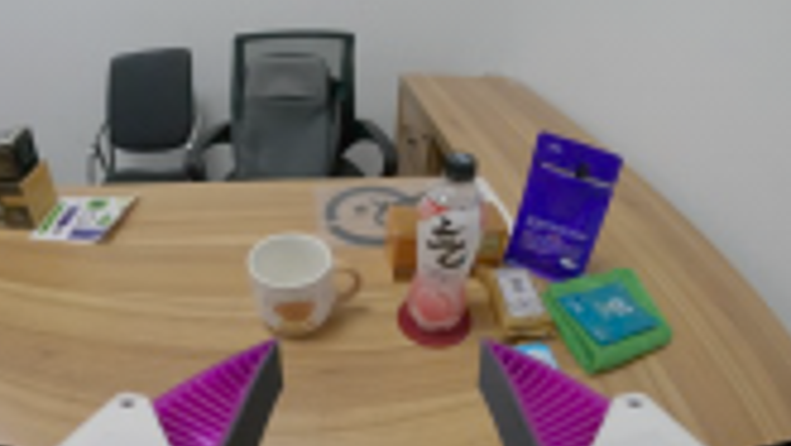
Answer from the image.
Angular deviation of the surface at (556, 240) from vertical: 11 degrees
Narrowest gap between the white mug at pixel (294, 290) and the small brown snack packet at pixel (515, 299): 0.165 m
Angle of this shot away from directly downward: 55 degrees
